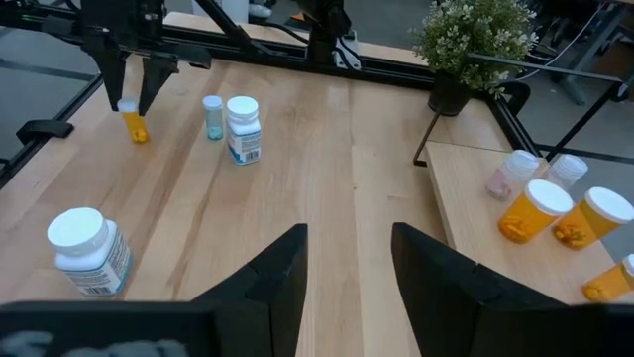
In the real scene, the white-capped bottle seen at <93, 257> and the pale blue bottle seen at <212, 100> are separated by 24.9 cm, point to point.
The breadth of the small orange pill bottle seen at <542, 203> is about 4.2 cm.
The camera's distance to the white-capped bottle seen at <93, 257> comes out to 26.6 cm.
Measured end to end, the small orange pill bottle seen at <542, 203> is approximately 7.6 cm.
